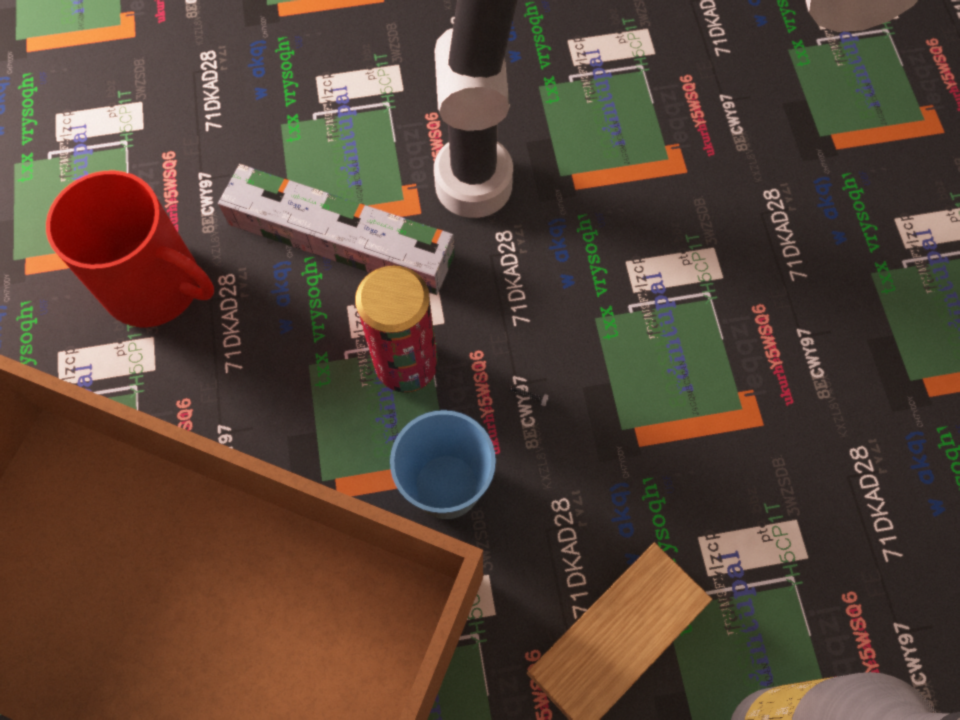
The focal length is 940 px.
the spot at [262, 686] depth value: 69.7 centimetres
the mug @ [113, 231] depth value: 80.6 centimetres
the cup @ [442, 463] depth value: 75.9 centimetres
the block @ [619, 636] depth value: 68.3 centimetres
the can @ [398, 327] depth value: 66.4 centimetres
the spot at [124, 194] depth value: 76.6 centimetres
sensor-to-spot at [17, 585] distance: 72.5 centimetres
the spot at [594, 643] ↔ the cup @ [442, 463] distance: 18.4 centimetres
